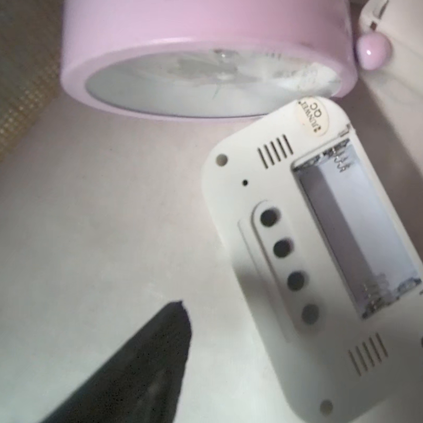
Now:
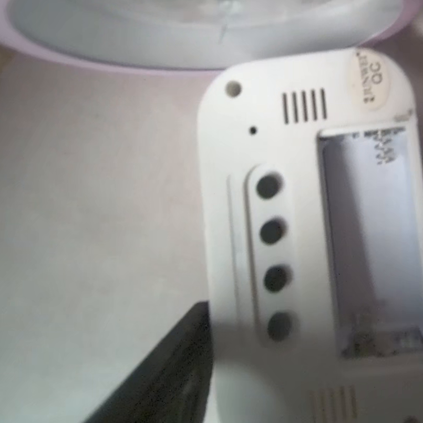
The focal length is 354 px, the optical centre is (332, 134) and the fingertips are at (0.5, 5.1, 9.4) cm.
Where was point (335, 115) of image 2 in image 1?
[298, 149]
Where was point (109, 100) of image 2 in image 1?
[122, 137]
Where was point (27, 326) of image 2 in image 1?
[37, 317]
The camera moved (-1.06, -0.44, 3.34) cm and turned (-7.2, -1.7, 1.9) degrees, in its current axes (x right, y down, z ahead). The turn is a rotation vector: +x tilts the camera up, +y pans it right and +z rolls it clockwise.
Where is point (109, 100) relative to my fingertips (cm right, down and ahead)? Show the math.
In image 1: (122, 137)
Lens distortion: small
Corrected for the turn = (122, 137) rotated by (7.2, 1.7, -1.9) degrees = (134, 99)
Parallax in x = 134 - 109 = 25 px
Pixels from centre = 134 - 332 = -198 px
Depth = (focal length * move right - pixels from centre * move ahead) / parallax = (354 * (-1.06) - (-198) * 3.34) / 25 = (-375.24 - (-661.32)) / 25 = 286.08 / 25 = 11.4 cm
Right of the camera = (x - centre x) * depth / focal length = (109 - 332) * 11.4 / 354 = -7.2 cm
Down from the camera = (y - centre y) * depth / focal length = (100 - 134) * 11.4 / 354 = -1.1 cm
Offset = (right, down, depth) - fingertips = (-7.2, -1.1, 11.4) - (0.5, 5.1, 9.4) = (-7.7, -6.2, 2.0) cm
If I closed now, would that point be between the fingertips? no
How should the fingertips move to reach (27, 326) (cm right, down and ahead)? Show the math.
In image 1: (37, 317)
Lens distortion: small
Corrected for the turn = (37, 317) rotated by (7.2, 1.7, -1.9) degrees = (75, 269)
Parallax in y = 269 - 326 = -57 px
Pixels from centre = 269 - 134 = 135 px
Depth = (focal length * move down - pixels from centre * move ahead) / parallax = (354 * (-0.44) - 135 * 3.34) / (-57) = (-155.76 - 450.9) / (-57) = -606.66 / (-57) = 10.6 cm
Right of the camera ≈ -9.2 cm
Down from the camera ≈ 5.4 cm
Offset = (right, down, depth) - fingertips = (-9.2, 5.4, 10.6) - (0.5, 5.1, 9.4) = (-9.7, 0.3, 1.2) cm
If I closed now, would that point be between the fingertips? no
